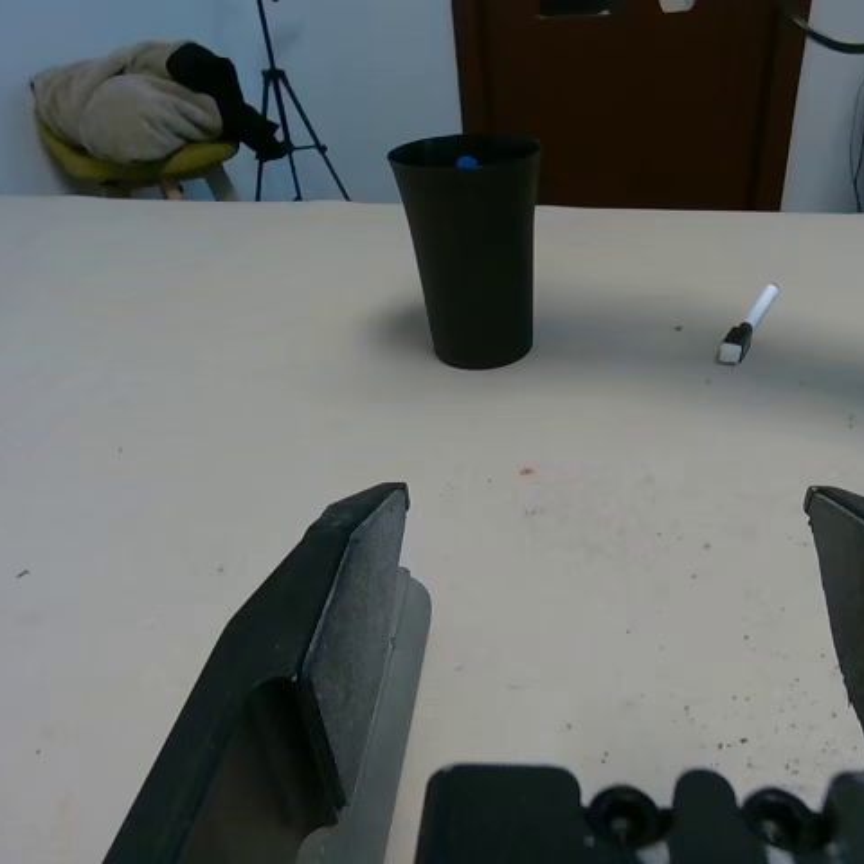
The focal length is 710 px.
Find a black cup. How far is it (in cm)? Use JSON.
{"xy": [467, 252], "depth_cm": 35.3}
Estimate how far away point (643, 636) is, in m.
0.237
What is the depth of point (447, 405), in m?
0.368
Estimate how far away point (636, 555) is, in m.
0.269
